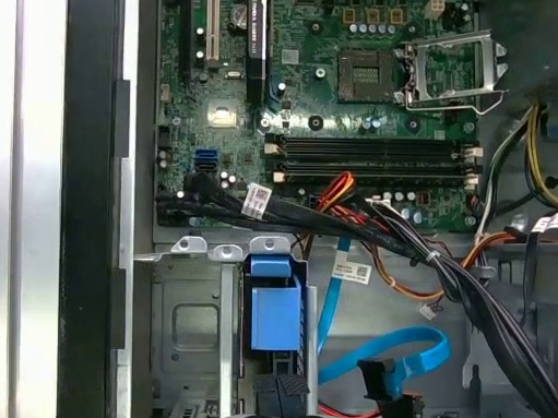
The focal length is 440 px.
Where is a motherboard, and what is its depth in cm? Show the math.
Position in the image: (301, 68)
Edge pixels: (158, 90), (465, 97)
Size in pixels = √((465 - 158)² + (97 - 90)²) = 307 px
Real size ≈ 22.5 cm
Depth = focal length · real size / size in pixels = 440 · 22.5 / 307 = 32.2 cm
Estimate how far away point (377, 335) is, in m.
0.339
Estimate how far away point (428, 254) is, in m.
0.259
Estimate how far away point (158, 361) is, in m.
0.330
